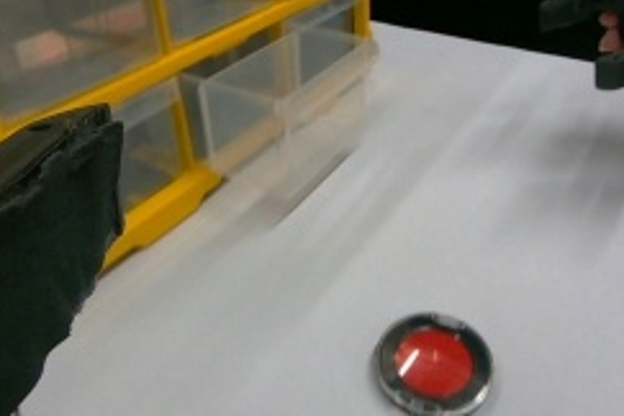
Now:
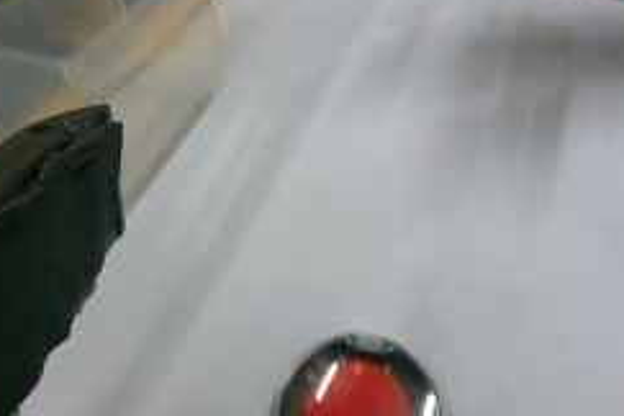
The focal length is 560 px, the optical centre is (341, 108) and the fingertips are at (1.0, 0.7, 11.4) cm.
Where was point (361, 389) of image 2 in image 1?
[438, 348]
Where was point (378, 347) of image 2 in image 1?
[453, 325]
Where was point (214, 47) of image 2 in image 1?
[358, 117]
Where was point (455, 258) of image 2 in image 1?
[522, 282]
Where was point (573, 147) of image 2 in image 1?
out of view
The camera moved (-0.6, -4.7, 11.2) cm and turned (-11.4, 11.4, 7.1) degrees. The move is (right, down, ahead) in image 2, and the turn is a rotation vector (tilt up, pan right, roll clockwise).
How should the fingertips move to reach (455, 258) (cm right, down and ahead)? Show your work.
Same point in image 1: (522, 282)
Lens distortion: small
With the camera's turn undone = (522, 282) rotated by (11.4, -11.4, -7.1) degrees = (412, 146)
Parallax in y = 146 - 258 = -112 px
Pixels from centre = 146 - 108 = 38 px
Depth = (focal length * move down - pixels from centre * move ahead) / parallax = (560 * (-4.7) - 38 * 11.2) / (-112) = (-2632 - 425.6) / (-112) = -3057.6 / (-112) = 27.3 cm
Right of the camera = (x - centre x) * depth / focal length = (455 - 341) * 27.3 / 560 = 5.6 cm
Down from the camera = (y - centre y) * depth / focal length = (258 - 108) * 27.3 / 560 = 7.3 cm
Offset = (right, down, depth) - fingertips = (5.6, 7.3, 27.3) - (1.0, 0.7, 11.4) = (4.6, 6.6, 15.9) cm
Between the fingers? no
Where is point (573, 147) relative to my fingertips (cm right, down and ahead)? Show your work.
Same point in image 1: out of view, so can't triangulate
Depth by eye ≈ 31.5 cm
Right of the camera = (x - centre x) * depth / focal length = (573 - 341) * 31.5 / 560 = 13.1 cm
Down from the camera = (y - centre y) * depth / focal length = (147 - 108) * 31.5 / 560 = 2.2 cm
Offset = (right, down, depth) - fingertips = (13.1, 2.2, 31.5) - (1.0, 0.7, 11.4) = (12.1, 1.5, 20.1) cm
Between the fingers? no
